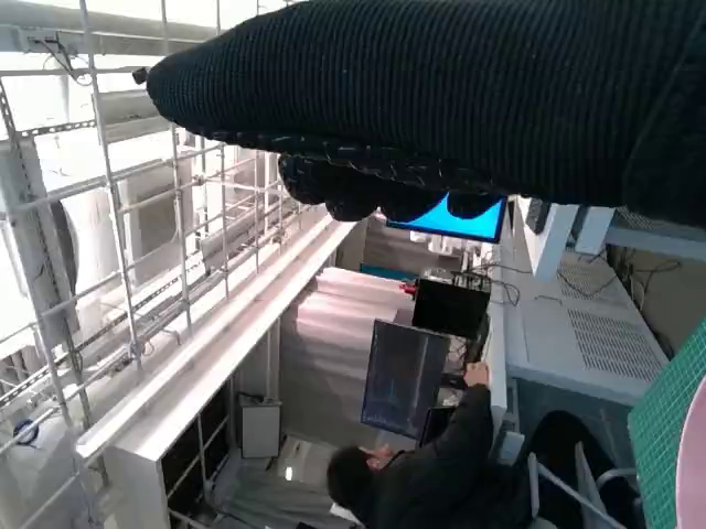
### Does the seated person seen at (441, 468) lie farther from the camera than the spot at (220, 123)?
Yes

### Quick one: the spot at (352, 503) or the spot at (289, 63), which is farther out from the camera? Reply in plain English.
the spot at (352, 503)

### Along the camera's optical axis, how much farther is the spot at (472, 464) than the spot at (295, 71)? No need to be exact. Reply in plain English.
I'd say 1183 millimeters.

